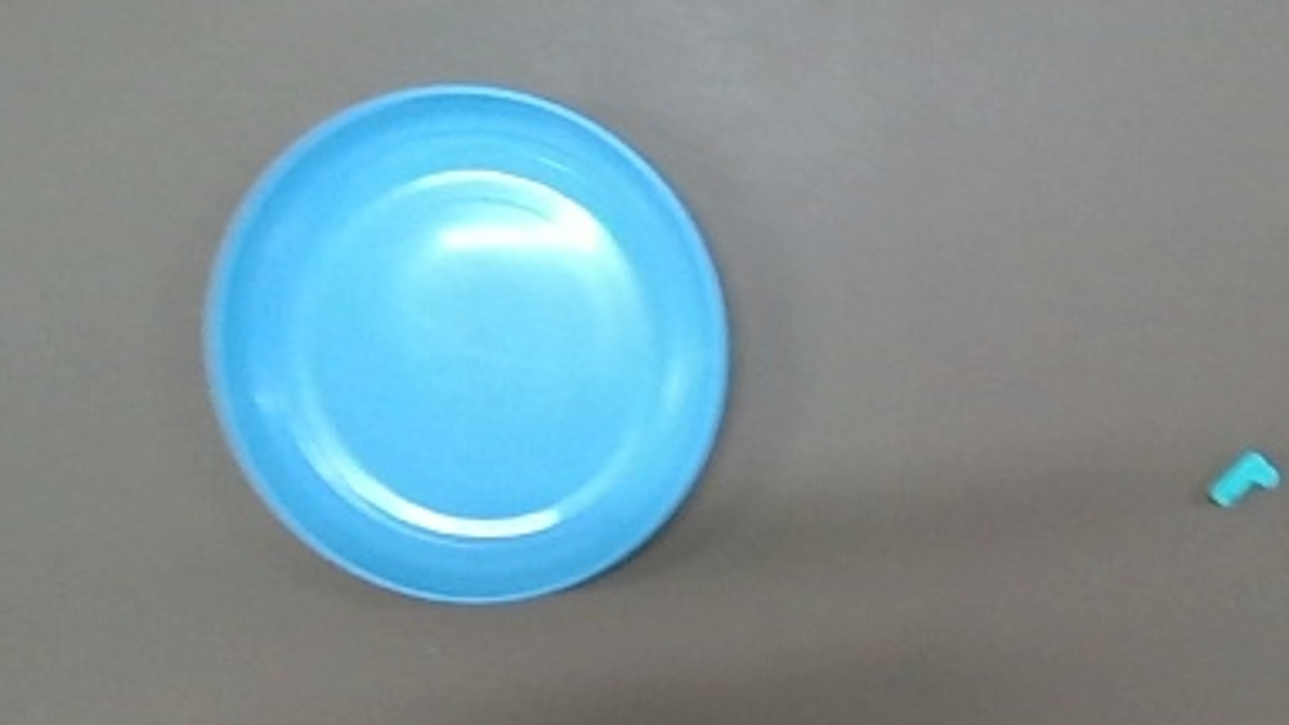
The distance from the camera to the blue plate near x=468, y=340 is 51.6cm.
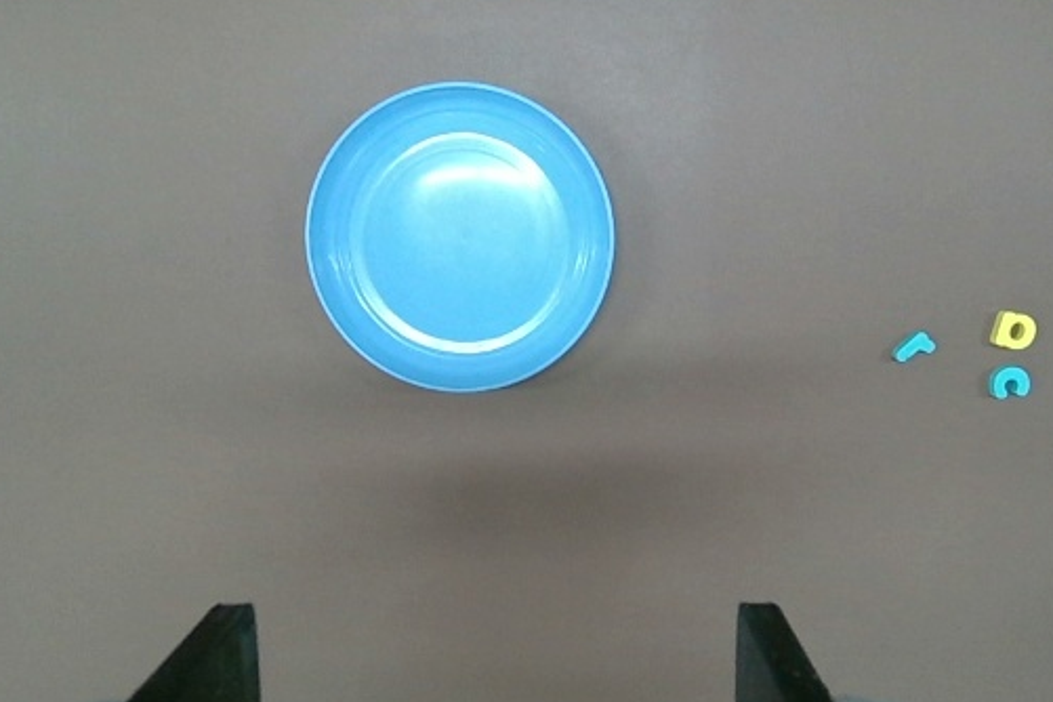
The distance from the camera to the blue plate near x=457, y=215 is 53.8cm.
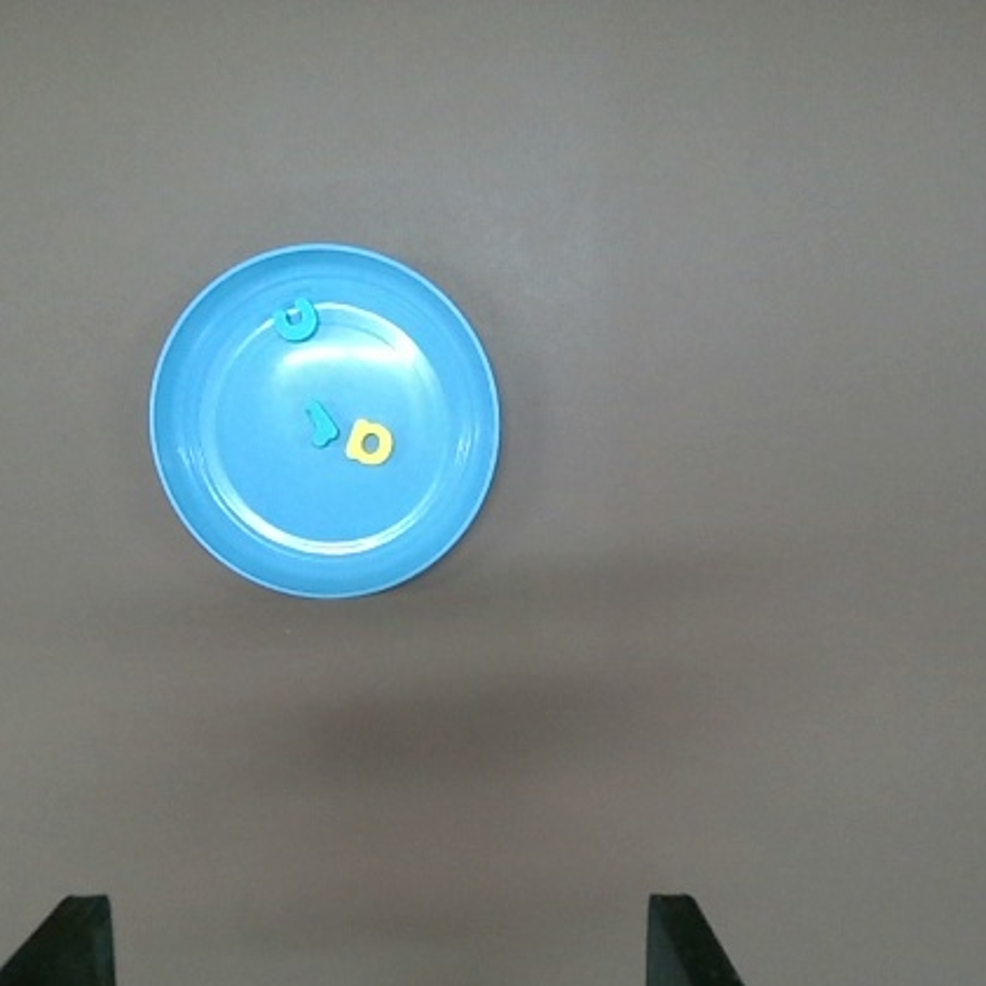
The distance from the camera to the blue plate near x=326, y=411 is 53.0cm.
